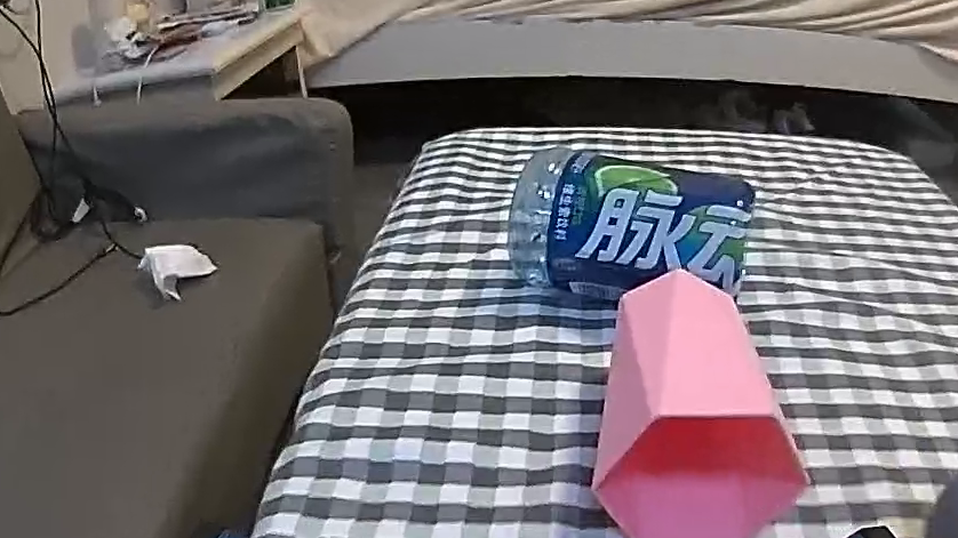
Measured end to end, the blue-label bottle is approximately 11 centimeters.
To grasp the blue-label bottle, the gripper must open about 7 centimeters.
The scene depth at the blue-label bottle is 31 centimeters.
